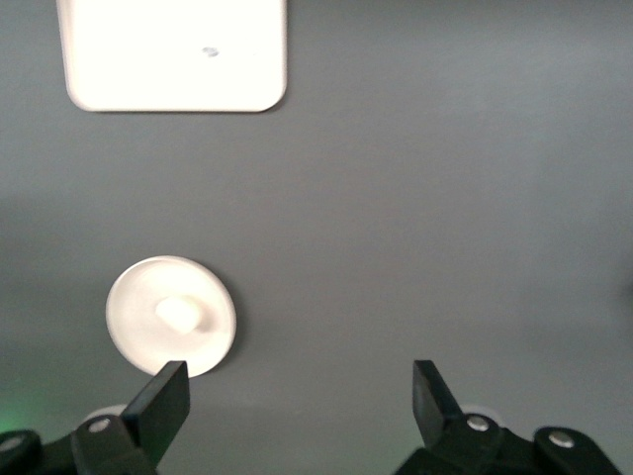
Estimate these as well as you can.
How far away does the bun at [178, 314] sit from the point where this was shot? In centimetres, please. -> Approximately 56.4 cm.
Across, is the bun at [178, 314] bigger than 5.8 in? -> no
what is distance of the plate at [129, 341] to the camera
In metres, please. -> It's about 0.601 m away.
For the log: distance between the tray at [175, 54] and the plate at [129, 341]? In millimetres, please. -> The distance is about 437 mm.
